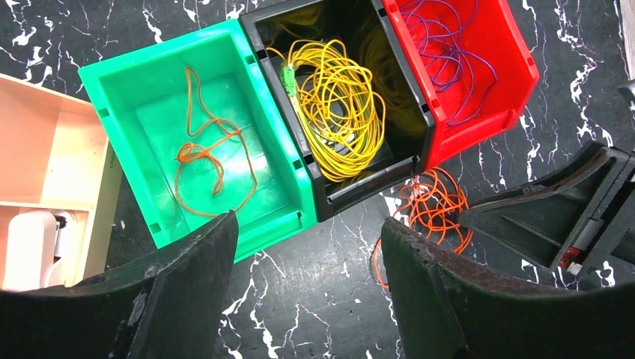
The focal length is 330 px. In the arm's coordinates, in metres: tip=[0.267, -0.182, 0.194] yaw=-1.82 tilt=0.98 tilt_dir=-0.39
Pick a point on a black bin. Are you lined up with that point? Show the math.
Black bin: at (349, 20)
Where the gripper would land, going straight down: (275, 215)
Offset right in the picture: about 0.068 m
Offset up in the picture: about 0.187 m
Picture right, in the arm's axes = (cos(yaw), sin(yaw)) = (cos(-1.82), sin(-1.82)) = (-0.247, -0.969)
Picture up, in the arm's axes = (-sin(yaw), cos(yaw)) = (0.969, -0.247)
Move = offset right * picture right + offset up * picture up = 0.068 * (-0.247, -0.969) + 0.187 * (0.969, -0.247) = (0.164, -0.112) m
Target = tip + move = (0.267, -0.182) + (0.164, -0.112) = (0.431, -0.294) m
Distance to move = sqrt(0.164^2 + (-0.112)^2) = 0.199 m
Lined up (within 0.02 m)? 0.199 >= 0.02, so no
